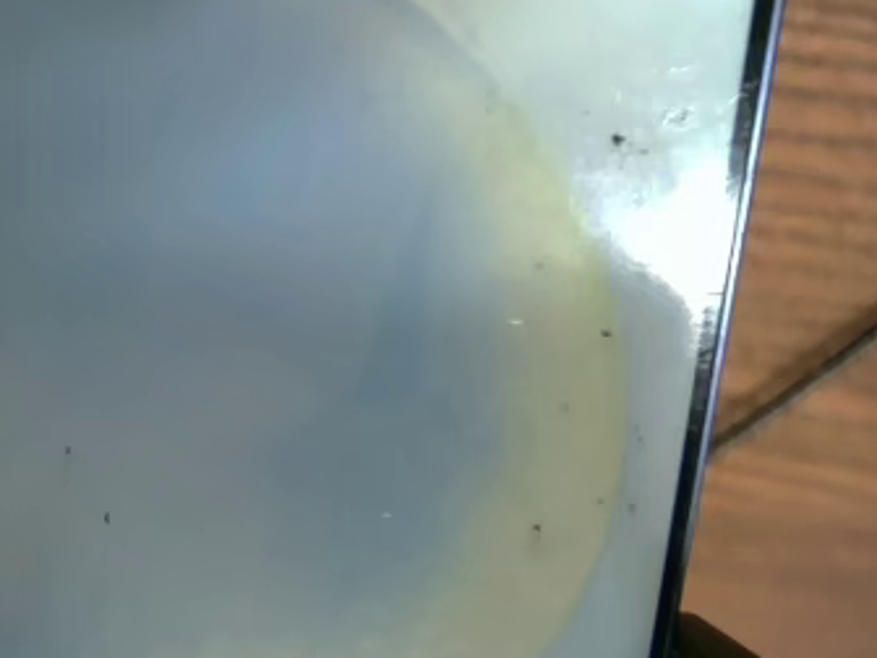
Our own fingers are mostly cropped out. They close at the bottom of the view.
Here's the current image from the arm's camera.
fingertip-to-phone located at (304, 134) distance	5.6 cm
